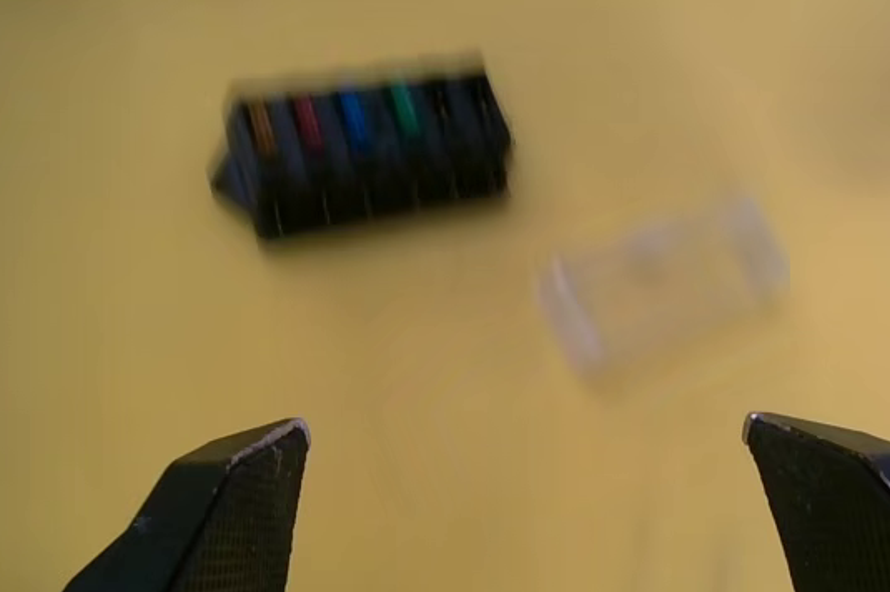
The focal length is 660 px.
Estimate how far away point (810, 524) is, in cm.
8.5
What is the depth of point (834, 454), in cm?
7.9
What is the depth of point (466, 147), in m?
0.216
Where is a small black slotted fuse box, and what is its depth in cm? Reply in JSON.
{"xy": [383, 147], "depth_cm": 20.7}
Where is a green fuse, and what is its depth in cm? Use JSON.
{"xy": [401, 100], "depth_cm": 21.3}
